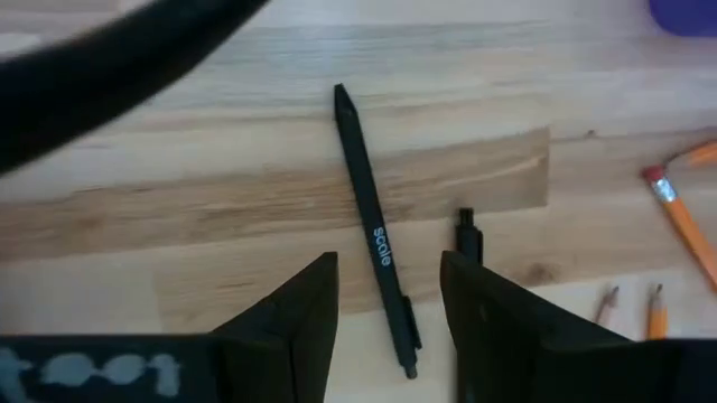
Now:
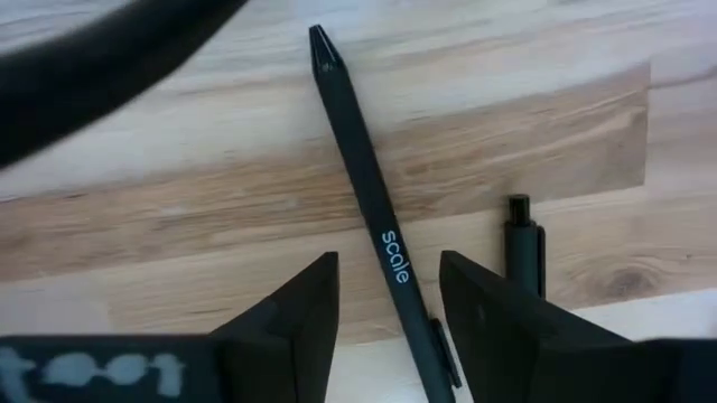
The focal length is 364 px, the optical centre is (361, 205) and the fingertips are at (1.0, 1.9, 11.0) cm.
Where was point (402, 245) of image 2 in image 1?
[387, 238]
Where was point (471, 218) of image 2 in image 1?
[433, 222]
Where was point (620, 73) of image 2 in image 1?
[531, 131]
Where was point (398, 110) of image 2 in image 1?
[387, 144]
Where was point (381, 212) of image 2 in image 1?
[374, 214]
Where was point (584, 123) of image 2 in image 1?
[510, 162]
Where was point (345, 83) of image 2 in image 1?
[356, 123]
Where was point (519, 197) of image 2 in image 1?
[467, 209]
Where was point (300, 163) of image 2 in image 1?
[317, 176]
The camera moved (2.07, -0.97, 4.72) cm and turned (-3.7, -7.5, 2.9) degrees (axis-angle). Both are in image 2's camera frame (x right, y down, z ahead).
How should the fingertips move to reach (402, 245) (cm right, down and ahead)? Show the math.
Same point in image 1: (387, 238)
Lens distortion: small
Without the rotation = (387, 238) rotated by (3.7, 7.5, -2.9) degrees = (437, 212)
Parallax in x = 437 − 402 = 35 px
Pixels from centre = 437 − 361 = 76 px
Depth = (focal length × move right − pixels from centre × move ahead) / parallax = (364 × 2.07 − 76 × 4.72) / 35 = (753.48 − 358.72) / 35 = 394.76 / 35 = 11.3 cm
Right of the camera = (x − centre x) × depth / focal length = (402 − 361) × 11.3 / 364 = 1.3 cm
Down from the camera = (y − centre y) × depth / focal length = (245 − 205) × 11.3 / 364 = 1.2 cm
From the fingertips = (right, down, depth) − fingertips = (1.3, 1.2, 11.3) − (1.0, 1.9, 11.0) = (0.3, -0.7, 0.3) cm
Is that point where the fingertips would close? maybe
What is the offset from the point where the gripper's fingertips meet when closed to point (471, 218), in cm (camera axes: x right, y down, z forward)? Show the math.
Same point in image 1: (433, 222)
Lens distortion: small
Without the rotation = (433, 222) rotated by (3.7, 7.5, -2.9) degrees = (484, 194)
Parallax in y = 194 − 218 = -24 px
Pixels from centre = 194 − 205 = -11 px
Depth = (focal length × move down − pixels from centre × move ahead) / parallax = (364 × (-0.97) − (-11) × 4.72) / (-24) = (-353.08 − (-51.92)) / (-24) = -301.16 / (-24) = 12.5 cm
Right of the camera = (x − centre x) × depth / focal length = (471 − 361) × 12.5 / 364 = 3.8 cm
Down from the camera = (y − centre y) × depth / focal length = (218 − 205) × 12.5 / 364 = 0.4 cm
From the fingertips = (right, down, depth) − fingertips = (3.8, 0.4, 12.5) − (1.0, 1.9, 11.0) = (2.8, -1.5, 1.5) cm
Is that point where the fingertips would close? no
